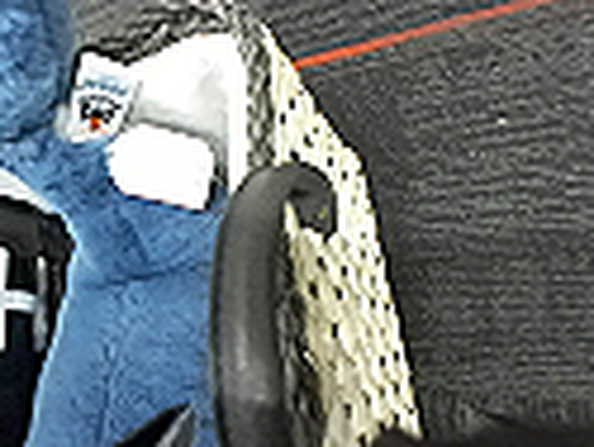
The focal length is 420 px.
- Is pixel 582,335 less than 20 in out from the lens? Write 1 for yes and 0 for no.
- 1
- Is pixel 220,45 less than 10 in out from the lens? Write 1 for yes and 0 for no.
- 1
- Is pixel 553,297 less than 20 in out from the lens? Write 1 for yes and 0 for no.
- 1
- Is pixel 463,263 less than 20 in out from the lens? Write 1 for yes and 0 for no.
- 1
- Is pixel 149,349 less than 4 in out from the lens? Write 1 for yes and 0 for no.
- 0
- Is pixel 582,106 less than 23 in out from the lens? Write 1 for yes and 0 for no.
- 1
